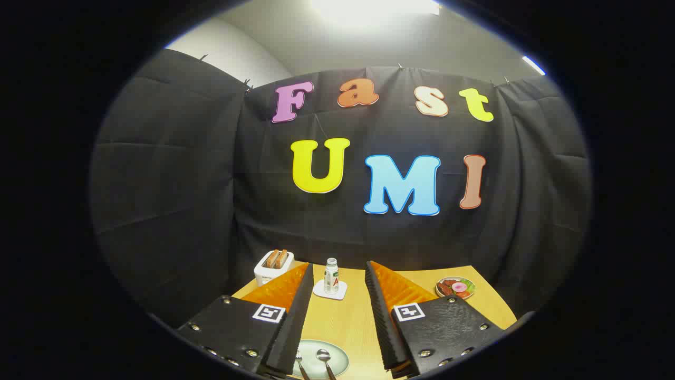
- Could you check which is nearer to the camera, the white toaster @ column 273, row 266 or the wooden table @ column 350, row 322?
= wooden table
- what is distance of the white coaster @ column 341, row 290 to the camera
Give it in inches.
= 24.5
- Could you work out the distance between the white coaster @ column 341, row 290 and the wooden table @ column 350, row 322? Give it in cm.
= 19.5
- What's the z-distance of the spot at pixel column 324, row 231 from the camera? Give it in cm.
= 84.8
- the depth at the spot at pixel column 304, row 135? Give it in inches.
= 32.1
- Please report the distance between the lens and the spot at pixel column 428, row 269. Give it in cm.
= 77.2
